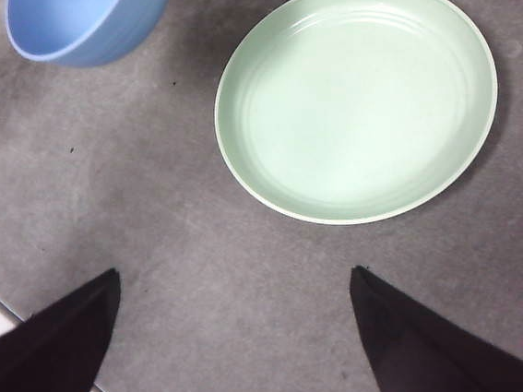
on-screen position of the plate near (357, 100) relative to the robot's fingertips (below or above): above
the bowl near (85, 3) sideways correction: left 0.12 m
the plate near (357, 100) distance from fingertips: 0.24 m
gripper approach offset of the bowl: 0.27 m
